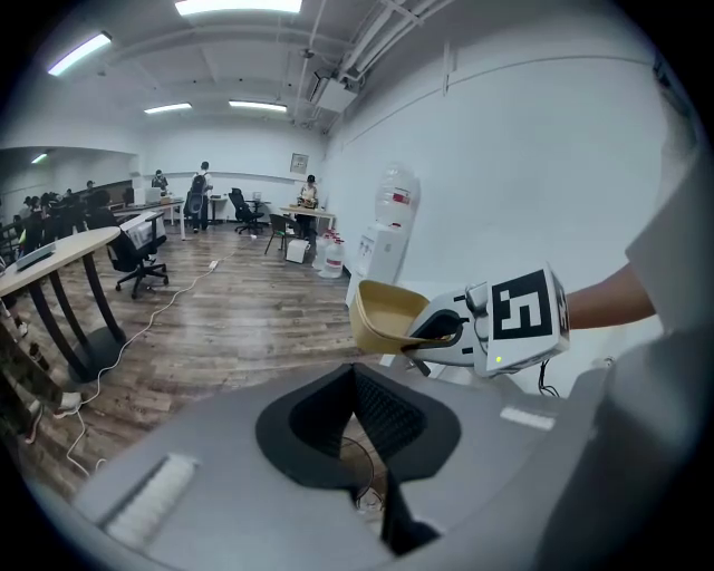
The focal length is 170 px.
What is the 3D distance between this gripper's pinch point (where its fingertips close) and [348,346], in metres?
1.217

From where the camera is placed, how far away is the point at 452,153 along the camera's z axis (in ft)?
2.905

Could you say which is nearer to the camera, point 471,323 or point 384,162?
point 471,323

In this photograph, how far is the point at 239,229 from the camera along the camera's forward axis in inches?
142.76

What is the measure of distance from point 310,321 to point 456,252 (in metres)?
1.211

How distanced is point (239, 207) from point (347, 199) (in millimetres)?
2637

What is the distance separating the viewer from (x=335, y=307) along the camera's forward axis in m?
1.681

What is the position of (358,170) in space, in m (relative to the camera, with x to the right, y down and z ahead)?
(0.103, -1.656, 2.242)

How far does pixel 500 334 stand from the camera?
0.122m

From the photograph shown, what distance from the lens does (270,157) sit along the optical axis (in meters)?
3.791

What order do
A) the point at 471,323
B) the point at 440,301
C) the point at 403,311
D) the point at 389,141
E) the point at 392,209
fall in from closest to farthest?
1. the point at 471,323
2. the point at 440,301
3. the point at 403,311
4. the point at 392,209
5. the point at 389,141

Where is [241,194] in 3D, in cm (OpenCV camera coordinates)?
(-263.8, -209.6, 338.4)

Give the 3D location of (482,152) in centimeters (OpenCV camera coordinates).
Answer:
(76.2, -75.8, 69.4)

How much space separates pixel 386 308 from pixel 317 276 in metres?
2.010

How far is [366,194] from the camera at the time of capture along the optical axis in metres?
2.015

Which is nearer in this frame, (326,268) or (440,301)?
(440,301)

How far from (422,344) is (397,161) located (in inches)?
70.30

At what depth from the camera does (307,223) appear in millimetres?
4070

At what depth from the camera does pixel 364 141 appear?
82.53 inches

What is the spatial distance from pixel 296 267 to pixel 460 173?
7.155 ft

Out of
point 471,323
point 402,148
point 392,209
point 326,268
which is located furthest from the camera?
point 326,268

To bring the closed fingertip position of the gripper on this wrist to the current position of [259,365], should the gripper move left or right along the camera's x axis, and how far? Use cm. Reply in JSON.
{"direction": "left", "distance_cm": 57.8}

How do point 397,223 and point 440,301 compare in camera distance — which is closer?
point 440,301

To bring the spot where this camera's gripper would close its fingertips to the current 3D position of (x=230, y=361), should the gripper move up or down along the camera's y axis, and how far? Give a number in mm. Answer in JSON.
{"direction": "down", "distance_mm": 445}

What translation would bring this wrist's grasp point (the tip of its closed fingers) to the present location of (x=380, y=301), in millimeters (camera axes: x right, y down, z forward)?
(47, -16, 205)

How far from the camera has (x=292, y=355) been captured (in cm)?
105.1

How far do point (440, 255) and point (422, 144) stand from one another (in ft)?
3.207
